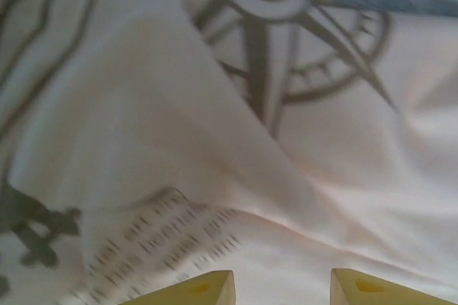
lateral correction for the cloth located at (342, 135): right
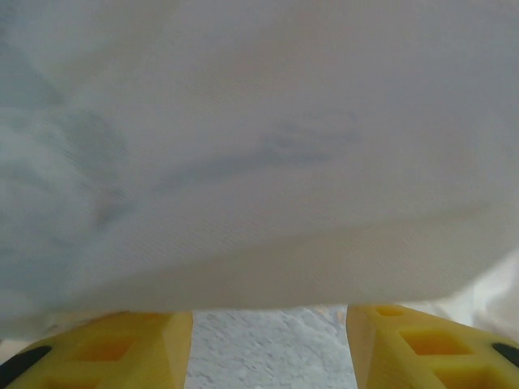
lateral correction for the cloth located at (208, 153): left
